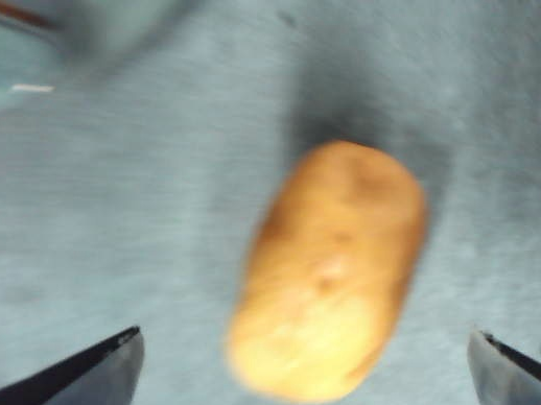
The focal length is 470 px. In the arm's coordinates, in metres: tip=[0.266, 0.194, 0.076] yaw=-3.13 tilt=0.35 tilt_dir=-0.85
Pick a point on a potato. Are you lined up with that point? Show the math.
Potato: at (330, 274)
Going straight down, the gripper lands at: (326, 325)
Offset right in the picture ≈ 0.001 m
Offset up in the picture ≈ 0.016 m
Picture right, in the arm's axes = (cos(yaw), sin(yaw)) = (cos(-3.13), sin(-3.13)) = (-1.000, -0.012)
Picture up, in the arm's axes = (-sin(yaw), cos(yaw)) = (0.012, -1.000)
Move = offset right × picture right + offset up × picture up = 0.001 × (-1.000, -0.012) + 0.016 × (0.012, -1.000) = (-0.001, -0.016) m
Goal = tip + move = (0.266, 0.194) + (-0.001, -0.016) = (0.265, 0.178) m
Length of the move = √((-0.001)² + (-0.016)²) = 0.016 m
Lined up (within 0.02 m)? 0.016 < 0.02, so yes
